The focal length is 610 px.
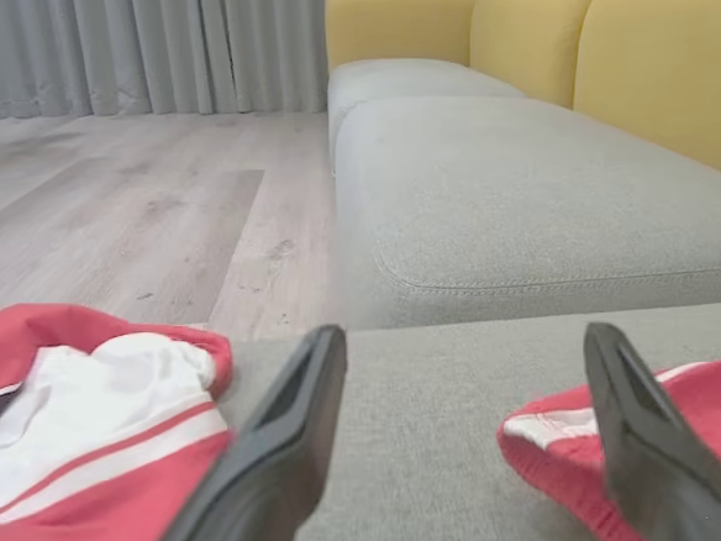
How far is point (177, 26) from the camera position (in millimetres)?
3476

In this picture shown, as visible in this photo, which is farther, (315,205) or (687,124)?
(315,205)

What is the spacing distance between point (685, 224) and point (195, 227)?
1.407 metres

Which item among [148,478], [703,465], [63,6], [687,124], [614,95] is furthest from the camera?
[63,6]

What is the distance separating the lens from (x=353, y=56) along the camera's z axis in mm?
2749

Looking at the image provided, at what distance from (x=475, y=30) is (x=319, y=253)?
152.9cm

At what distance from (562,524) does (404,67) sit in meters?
2.150

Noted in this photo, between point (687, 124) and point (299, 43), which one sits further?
point (299, 43)

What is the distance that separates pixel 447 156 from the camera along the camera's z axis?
2.801ft

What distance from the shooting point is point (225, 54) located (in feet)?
11.639

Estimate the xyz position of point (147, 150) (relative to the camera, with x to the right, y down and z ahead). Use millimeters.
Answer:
(-875, -501, 2724)

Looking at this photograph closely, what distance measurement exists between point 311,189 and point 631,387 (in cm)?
201.9

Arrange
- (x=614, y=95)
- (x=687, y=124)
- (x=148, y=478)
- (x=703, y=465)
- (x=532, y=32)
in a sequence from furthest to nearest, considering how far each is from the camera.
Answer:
(x=532, y=32), (x=614, y=95), (x=687, y=124), (x=148, y=478), (x=703, y=465)

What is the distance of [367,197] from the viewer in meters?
0.801

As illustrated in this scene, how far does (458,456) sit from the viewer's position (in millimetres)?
252

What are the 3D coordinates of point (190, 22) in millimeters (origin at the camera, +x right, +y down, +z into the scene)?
(-892, -1328, 3477)

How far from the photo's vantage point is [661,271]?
1.770ft

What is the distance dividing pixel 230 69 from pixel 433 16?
1384 millimetres

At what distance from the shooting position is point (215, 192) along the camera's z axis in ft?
6.830

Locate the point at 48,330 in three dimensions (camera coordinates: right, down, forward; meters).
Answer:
(-0.151, 0.030, 0.321)

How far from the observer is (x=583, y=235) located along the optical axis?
1.901 feet

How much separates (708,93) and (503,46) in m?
1.271

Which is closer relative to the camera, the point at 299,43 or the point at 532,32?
the point at 532,32
